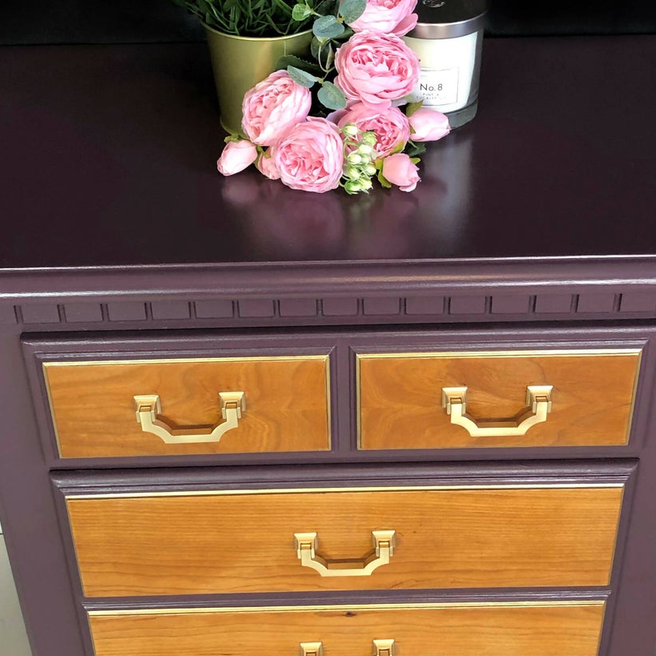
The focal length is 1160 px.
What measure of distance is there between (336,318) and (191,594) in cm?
41

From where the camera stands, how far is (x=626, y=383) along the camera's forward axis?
3.75ft

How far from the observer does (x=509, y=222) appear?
1.09 meters

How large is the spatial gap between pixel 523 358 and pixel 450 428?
11 cm

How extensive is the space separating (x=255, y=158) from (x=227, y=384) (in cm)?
23

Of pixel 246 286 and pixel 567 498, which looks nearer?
pixel 246 286

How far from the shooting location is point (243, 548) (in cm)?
127

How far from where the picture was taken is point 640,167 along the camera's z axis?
3.81ft

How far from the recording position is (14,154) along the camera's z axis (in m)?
1.20

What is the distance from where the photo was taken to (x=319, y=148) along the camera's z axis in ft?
3.53

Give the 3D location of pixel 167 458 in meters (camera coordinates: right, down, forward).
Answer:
(-0.17, 0.14, 1.21)

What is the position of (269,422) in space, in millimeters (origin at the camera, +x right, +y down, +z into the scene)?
(-59, 95, 1166)

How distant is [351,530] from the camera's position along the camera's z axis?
4.14 feet

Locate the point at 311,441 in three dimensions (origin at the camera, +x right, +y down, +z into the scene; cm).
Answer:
(-2, 12, 118)

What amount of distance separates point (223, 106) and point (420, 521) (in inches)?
19.4

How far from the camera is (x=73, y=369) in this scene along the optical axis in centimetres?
112

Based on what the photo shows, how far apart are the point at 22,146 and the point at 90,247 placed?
211mm

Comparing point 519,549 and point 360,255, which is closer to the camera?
point 360,255

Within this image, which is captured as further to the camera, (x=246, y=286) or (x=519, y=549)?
(x=519, y=549)

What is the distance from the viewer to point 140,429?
1.17m

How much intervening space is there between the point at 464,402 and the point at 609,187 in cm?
26
